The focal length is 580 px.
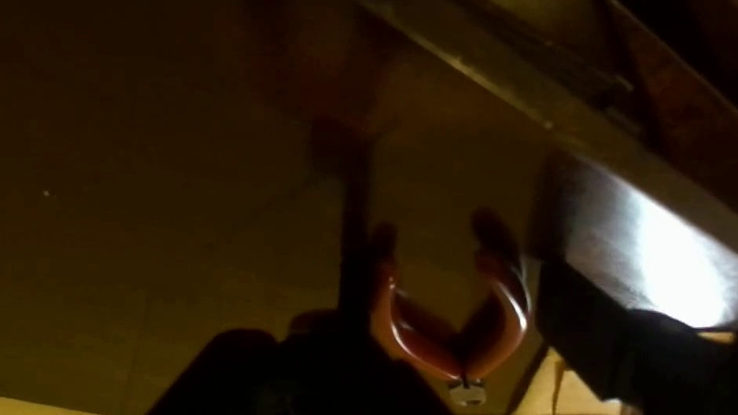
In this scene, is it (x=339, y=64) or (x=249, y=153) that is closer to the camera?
(x=339, y=64)

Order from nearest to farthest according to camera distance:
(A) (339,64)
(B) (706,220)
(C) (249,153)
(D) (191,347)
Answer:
(A) (339,64) → (C) (249,153) → (B) (706,220) → (D) (191,347)

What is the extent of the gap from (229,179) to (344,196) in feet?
0.087

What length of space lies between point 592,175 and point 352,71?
6.0 centimetres

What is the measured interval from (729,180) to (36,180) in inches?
12.56

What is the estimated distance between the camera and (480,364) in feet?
0.612

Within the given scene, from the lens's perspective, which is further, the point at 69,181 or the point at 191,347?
the point at 191,347

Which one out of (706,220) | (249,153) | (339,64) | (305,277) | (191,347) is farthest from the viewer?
(191,347)

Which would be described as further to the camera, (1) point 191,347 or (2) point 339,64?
(1) point 191,347

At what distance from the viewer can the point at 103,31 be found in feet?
0.314

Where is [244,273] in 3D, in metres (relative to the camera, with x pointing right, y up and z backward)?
(-0.037, -0.019, -0.168)

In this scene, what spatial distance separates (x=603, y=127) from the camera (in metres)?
0.119

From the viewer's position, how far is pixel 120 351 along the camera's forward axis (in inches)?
8.63

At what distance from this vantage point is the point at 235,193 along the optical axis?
135mm

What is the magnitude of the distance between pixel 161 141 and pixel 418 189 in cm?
5.7

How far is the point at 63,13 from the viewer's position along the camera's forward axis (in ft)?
0.304

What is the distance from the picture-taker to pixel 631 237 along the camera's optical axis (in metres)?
0.149

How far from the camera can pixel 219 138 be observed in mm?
118

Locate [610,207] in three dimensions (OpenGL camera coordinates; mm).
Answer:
(57, 0, -138)

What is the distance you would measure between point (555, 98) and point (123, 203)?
0.101m

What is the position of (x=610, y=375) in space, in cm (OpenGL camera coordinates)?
(5.3, -3.7, -12.8)

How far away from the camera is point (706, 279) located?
0.167 meters

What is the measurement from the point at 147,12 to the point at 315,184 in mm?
52
